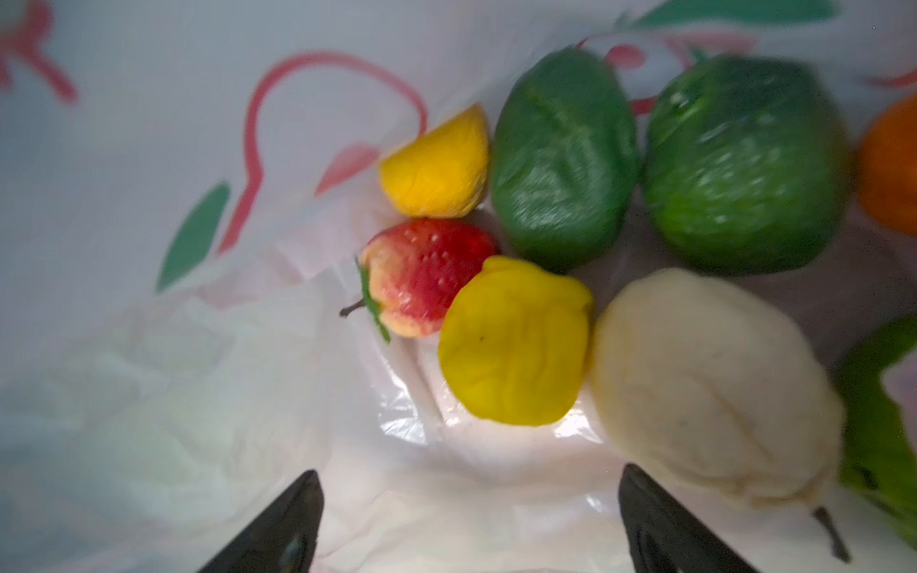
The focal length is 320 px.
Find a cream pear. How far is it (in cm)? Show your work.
Pixel: (710, 387)
Endpoints: (702, 488), (779, 310)
Apparent size = √((779 - 702)² + (488 - 310)²) = 194 px
Real size ≈ 6.1 cm
Distance = focal length · real size / apparent size = 320 · 6.1 / 194 = 10.1 cm
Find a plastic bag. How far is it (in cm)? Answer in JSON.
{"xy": [199, 397], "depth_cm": 27.4}
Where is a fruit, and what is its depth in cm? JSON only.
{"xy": [559, 158], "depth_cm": 12.2}
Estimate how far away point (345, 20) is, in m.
0.236
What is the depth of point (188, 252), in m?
0.287
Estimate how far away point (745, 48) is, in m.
0.151
